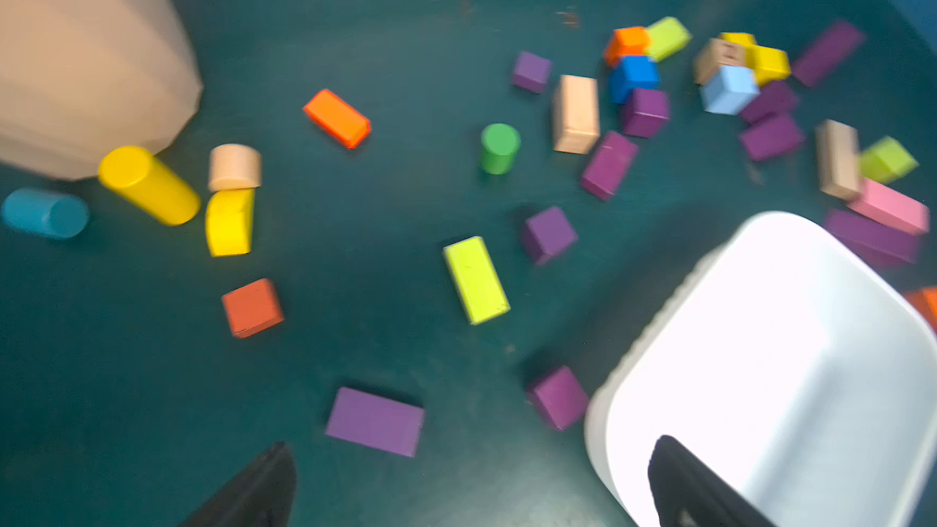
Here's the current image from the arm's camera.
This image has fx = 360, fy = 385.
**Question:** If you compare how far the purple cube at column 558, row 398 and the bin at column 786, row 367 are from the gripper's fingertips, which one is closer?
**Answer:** purple cube

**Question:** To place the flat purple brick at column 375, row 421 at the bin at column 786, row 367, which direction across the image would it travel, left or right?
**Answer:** right

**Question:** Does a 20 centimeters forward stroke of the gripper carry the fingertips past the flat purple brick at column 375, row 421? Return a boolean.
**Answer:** true

